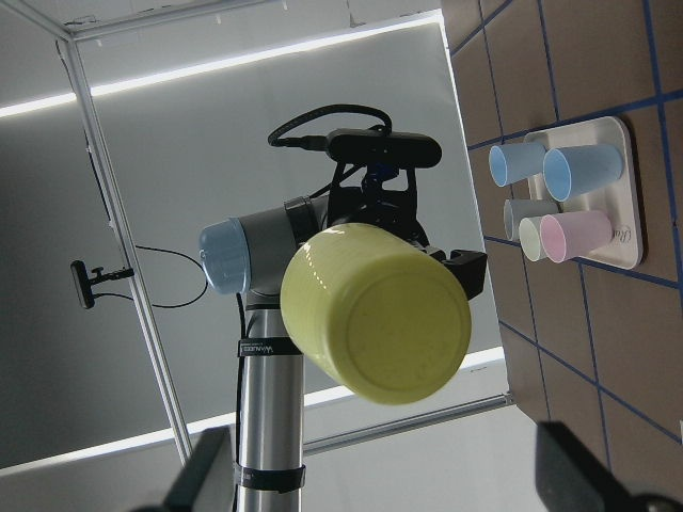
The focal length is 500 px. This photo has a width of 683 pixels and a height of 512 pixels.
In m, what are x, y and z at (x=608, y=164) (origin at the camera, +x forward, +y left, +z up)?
(0.682, -0.365, 0.126)

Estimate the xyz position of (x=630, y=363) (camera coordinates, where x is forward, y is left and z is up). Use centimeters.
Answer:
(78.4, -45.4, -17.0)

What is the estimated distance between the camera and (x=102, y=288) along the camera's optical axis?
1.441 metres

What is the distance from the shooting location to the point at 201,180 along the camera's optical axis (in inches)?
78.14

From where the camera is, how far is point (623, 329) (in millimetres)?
782

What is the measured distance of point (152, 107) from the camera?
6.371ft

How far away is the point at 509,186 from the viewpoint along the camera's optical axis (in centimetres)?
108.1

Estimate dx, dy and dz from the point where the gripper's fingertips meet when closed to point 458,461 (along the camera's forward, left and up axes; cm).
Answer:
(214.2, -52.0, -89.6)

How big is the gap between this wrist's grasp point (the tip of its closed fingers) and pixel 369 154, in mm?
244

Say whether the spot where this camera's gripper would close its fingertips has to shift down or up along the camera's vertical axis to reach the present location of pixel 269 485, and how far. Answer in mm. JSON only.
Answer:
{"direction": "down", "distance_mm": 196}

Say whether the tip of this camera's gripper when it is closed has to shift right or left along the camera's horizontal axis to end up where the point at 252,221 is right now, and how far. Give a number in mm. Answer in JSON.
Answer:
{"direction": "left", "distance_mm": 101}

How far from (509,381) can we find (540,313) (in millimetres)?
388

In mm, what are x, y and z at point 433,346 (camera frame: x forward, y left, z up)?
(209, -38, -38)

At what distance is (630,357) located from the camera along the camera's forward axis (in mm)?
780

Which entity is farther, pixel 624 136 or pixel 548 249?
pixel 548 249

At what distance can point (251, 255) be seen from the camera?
18.46 inches

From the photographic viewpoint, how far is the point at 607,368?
2.813ft

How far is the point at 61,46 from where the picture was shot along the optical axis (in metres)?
1.198

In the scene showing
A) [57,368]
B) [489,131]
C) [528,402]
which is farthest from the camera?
[57,368]

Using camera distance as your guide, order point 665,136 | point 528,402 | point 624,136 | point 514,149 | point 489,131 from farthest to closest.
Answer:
point 528,402 > point 489,131 > point 514,149 > point 624,136 > point 665,136

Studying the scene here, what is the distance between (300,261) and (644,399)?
725 mm

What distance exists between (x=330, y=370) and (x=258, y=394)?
0.366 metres

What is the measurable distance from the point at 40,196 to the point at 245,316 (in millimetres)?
1875

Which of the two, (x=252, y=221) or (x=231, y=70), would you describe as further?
(x=231, y=70)

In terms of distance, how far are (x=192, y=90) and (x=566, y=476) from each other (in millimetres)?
2039

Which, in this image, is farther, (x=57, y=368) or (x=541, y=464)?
(x=57, y=368)

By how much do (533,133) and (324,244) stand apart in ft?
2.518
